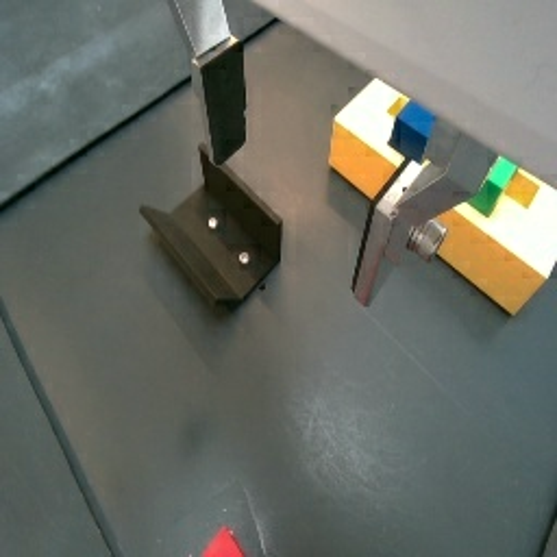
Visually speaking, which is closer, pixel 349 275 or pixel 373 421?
pixel 373 421

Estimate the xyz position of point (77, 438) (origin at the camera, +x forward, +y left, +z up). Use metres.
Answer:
(0.286, 0.166, -0.102)

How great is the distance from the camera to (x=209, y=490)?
0.881 feet

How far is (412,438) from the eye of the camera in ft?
0.93

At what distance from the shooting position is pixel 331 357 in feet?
1.03

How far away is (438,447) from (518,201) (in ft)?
0.71

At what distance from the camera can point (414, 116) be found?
33.2 cm

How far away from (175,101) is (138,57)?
61 millimetres

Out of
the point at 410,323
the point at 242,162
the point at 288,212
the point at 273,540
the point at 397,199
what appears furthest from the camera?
the point at 242,162

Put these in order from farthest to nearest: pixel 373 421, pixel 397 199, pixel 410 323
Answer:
pixel 410 323 > pixel 373 421 > pixel 397 199

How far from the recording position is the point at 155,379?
1.008 feet

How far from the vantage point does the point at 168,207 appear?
393 mm

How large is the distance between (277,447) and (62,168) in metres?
0.37

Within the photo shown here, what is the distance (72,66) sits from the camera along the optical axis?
417mm

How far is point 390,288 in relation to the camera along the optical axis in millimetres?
345

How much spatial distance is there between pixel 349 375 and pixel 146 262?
22.5cm

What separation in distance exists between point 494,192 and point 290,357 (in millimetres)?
213

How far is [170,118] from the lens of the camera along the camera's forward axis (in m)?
0.46

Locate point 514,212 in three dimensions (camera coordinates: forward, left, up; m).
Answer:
(0.315, -0.227, 0.046)

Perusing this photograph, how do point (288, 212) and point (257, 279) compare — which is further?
point (288, 212)

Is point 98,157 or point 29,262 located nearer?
point 29,262

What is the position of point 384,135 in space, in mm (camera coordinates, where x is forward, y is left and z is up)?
(362, -119, 114)

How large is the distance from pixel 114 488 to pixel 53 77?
14.40 inches
